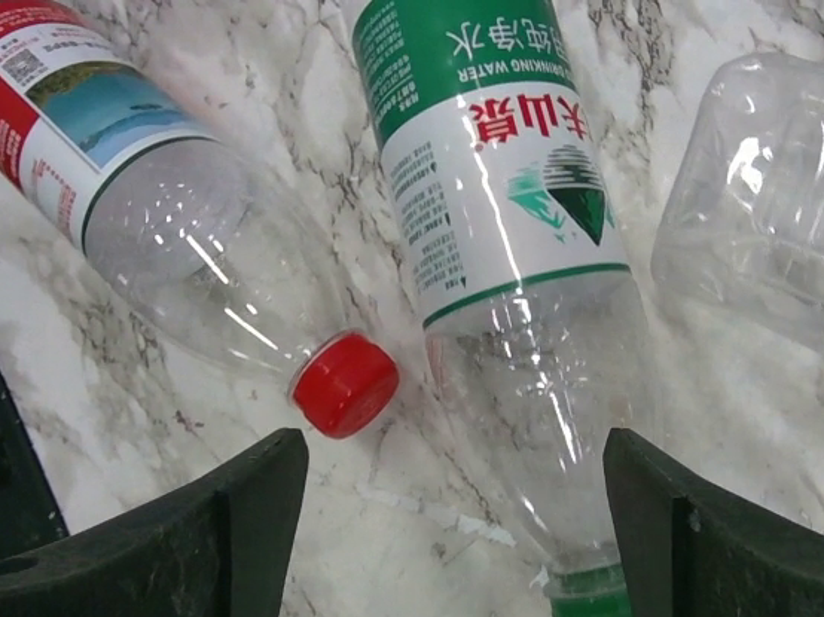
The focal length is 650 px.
To widen the gap between the bottle near (194, 231) and the red cap near (347, 382) by moving only the red cap near (347, 382), should it be shoved right or left in the image? right
Suppose the robot picks up the red cap near (347, 382), then the bottle near (194, 231). Which way does its hand move between the picks, left or right? left
